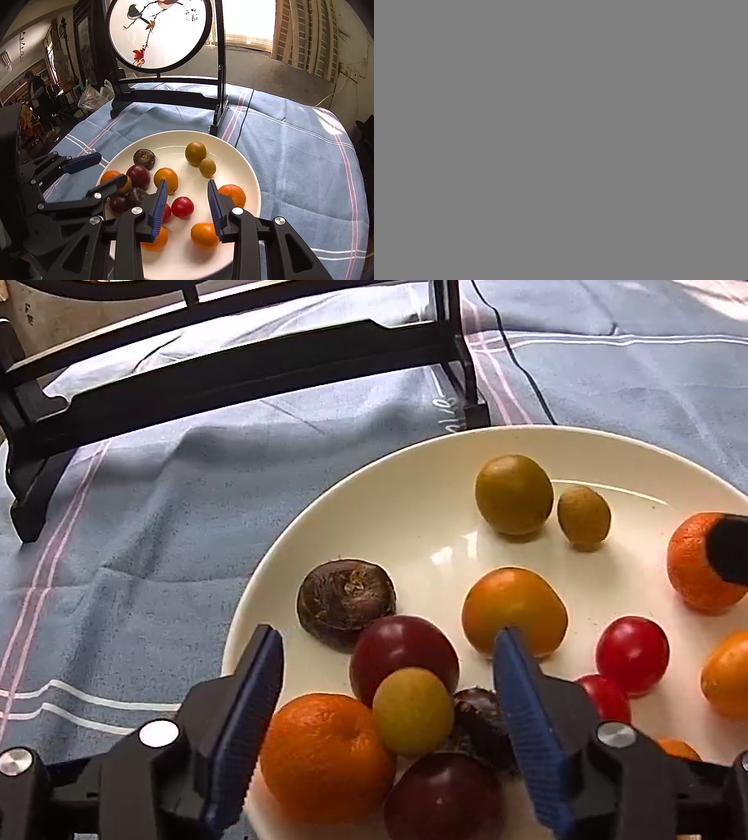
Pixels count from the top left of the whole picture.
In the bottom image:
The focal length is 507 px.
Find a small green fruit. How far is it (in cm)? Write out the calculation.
Location: (411, 710)
Opposite edges: (375, 728), (449, 693)
Apparent span = √((449 − 375)² + (728 − 693)²) = 82 px
Real span ≈ 2.5 cm
Distance = focal length × real span / apparent span = 507 × 2.5 / 82 = 15.5 cm
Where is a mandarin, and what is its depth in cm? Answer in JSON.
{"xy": [325, 757], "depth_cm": 13.9}
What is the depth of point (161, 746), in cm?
7.3
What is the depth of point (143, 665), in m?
0.221
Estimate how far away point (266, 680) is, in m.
0.106
